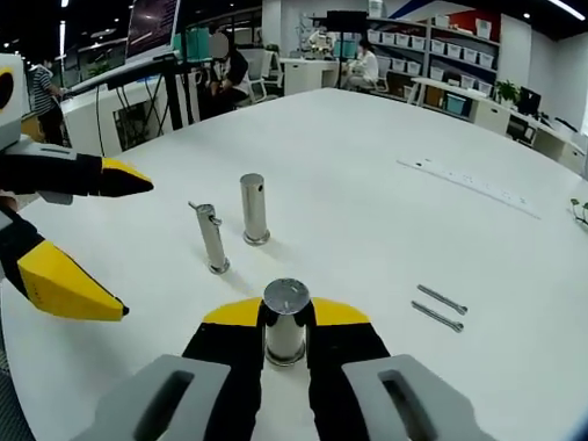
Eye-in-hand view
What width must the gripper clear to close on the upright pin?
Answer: approximately 2.0 centimeters
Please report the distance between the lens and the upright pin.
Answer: approximately 9.5 centimeters
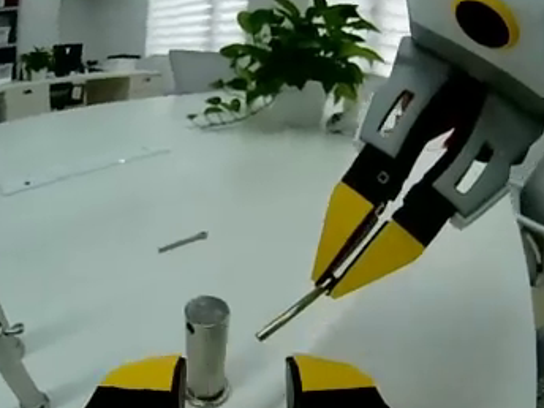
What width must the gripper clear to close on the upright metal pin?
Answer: approximately 1.8 centimeters
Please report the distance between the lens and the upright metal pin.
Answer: approximately 14.1 centimeters
